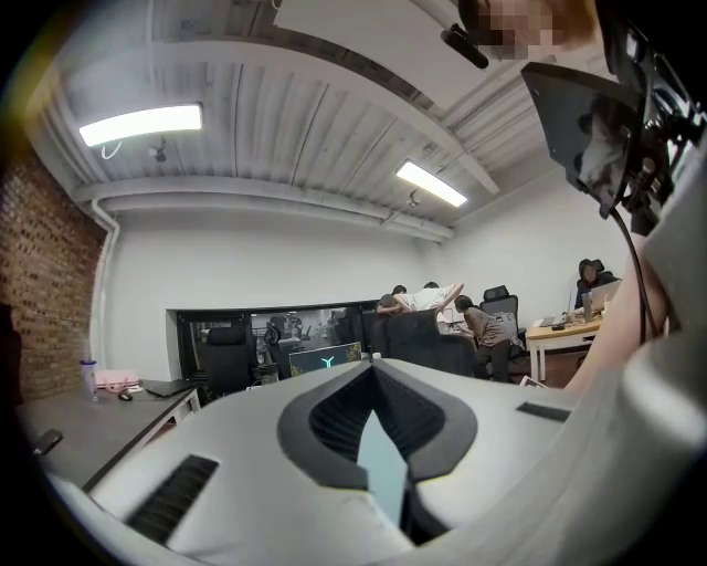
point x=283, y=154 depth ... 4.8 feet
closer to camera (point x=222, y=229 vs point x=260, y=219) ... point x=222, y=229
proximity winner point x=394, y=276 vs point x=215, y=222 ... point x=215, y=222
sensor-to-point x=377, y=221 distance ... 7.3 feet
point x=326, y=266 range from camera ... 7.5 feet
